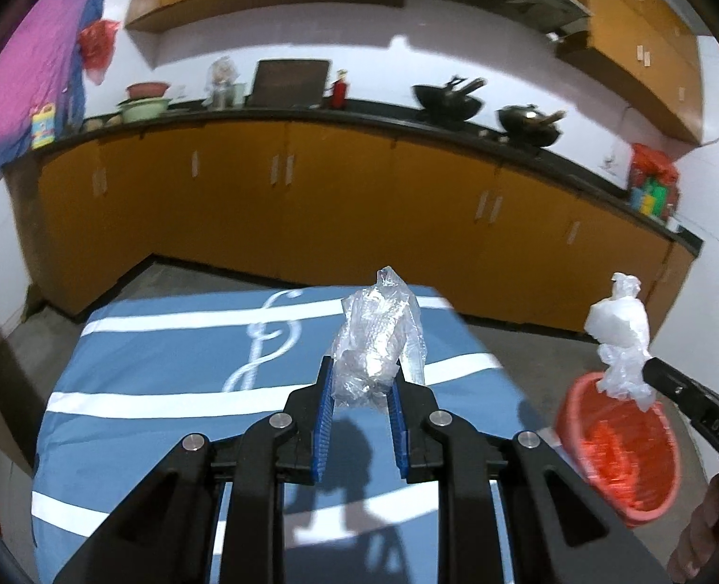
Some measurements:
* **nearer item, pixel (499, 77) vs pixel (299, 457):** pixel (299, 457)
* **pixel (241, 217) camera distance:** 110 centimeters
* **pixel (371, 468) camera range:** 22 centimeters
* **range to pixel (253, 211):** 108 centimeters
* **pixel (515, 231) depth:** 100 centimeters
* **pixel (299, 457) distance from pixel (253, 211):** 116 centimeters
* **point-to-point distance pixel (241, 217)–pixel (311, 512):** 113 centimeters
